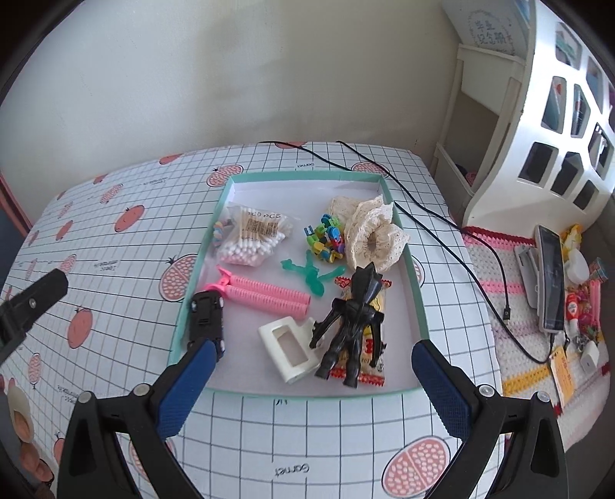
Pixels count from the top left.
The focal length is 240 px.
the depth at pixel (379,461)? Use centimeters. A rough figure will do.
About 15 cm.

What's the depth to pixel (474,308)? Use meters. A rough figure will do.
About 0.23 m.

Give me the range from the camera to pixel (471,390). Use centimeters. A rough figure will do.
About 6 cm.

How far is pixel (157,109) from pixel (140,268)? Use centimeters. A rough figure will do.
About 46 cm.

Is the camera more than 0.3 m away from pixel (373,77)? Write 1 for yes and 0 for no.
1

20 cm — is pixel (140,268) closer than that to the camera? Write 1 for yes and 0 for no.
0

